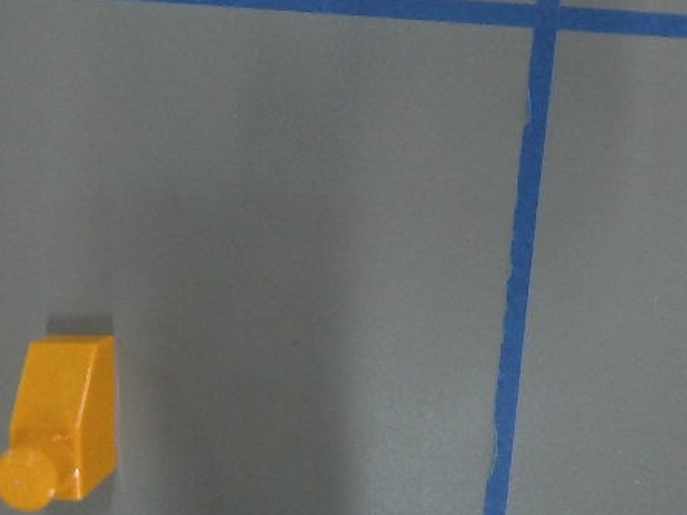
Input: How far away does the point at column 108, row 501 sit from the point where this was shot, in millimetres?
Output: 341 millimetres.
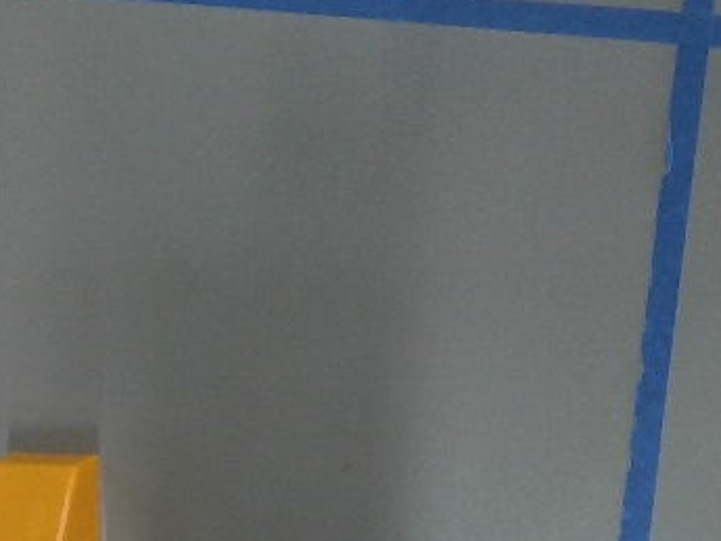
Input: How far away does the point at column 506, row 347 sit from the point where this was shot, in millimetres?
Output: 316 millimetres.
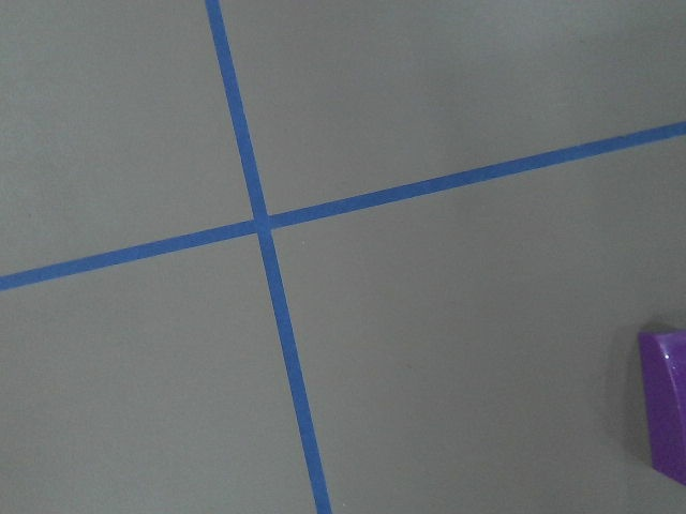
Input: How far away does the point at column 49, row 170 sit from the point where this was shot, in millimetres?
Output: 347 millimetres.
